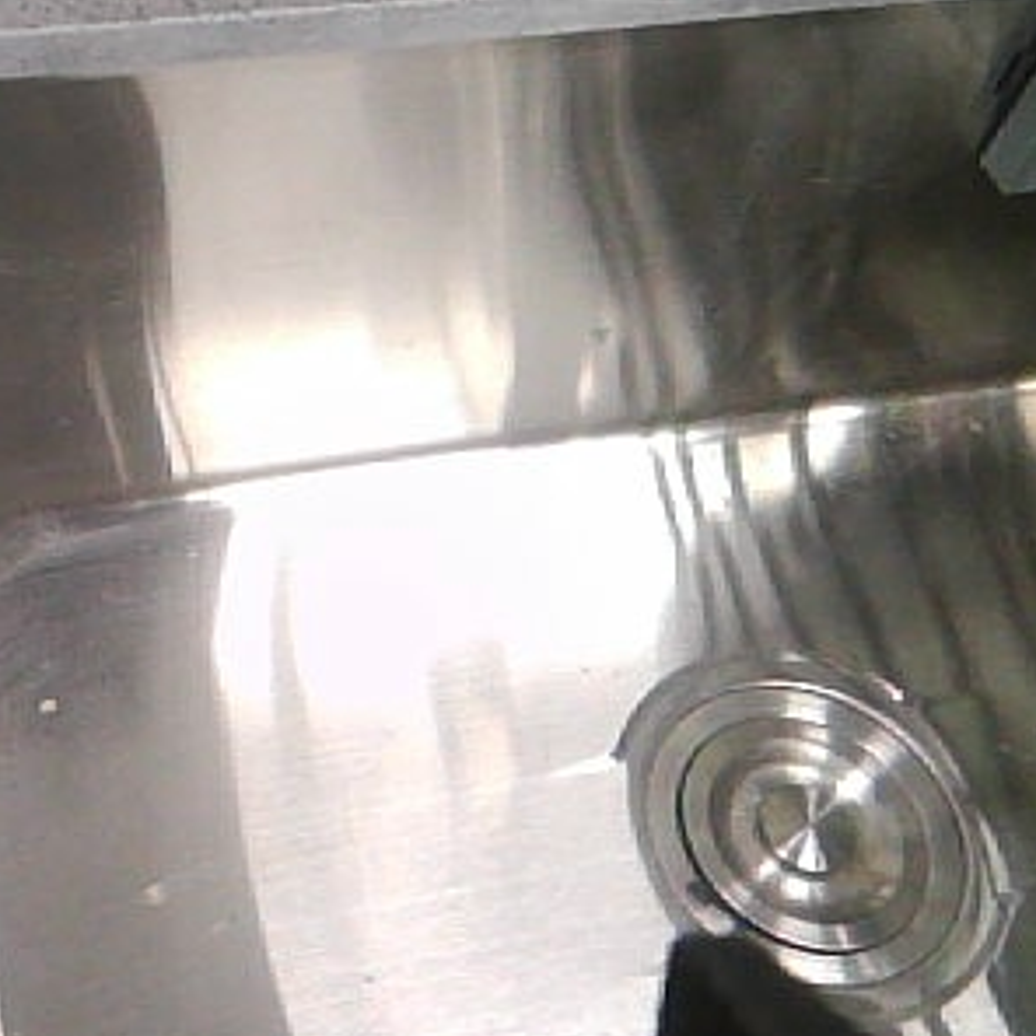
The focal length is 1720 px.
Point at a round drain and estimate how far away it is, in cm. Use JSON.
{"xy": [803, 810], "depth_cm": 58.9}
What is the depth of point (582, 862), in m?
0.57
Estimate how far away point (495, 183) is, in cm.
51.8
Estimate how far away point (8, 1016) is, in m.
0.51
